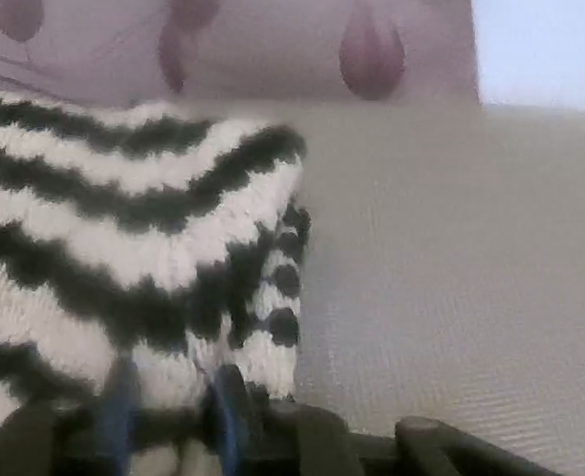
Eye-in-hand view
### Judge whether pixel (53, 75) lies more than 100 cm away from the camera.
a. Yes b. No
b

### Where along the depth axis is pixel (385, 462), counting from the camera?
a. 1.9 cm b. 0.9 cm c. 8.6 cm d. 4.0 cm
c

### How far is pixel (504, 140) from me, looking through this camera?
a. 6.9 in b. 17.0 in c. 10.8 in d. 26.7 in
b

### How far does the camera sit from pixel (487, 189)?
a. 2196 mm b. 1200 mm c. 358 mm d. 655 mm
c

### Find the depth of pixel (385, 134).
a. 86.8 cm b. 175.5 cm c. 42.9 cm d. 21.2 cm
c

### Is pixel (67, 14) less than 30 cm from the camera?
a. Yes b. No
b

